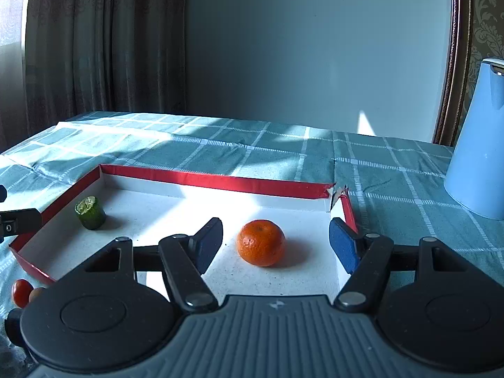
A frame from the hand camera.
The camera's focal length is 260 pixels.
Question: Moving from the blue kettle to the orange located at (260,241), does the horizontal pixel coordinate increase?
Answer: No.

Question: Reading this photo left to right like a line of text, which comes first, the orange located at (260,241) or the blue kettle?
Answer: The orange.

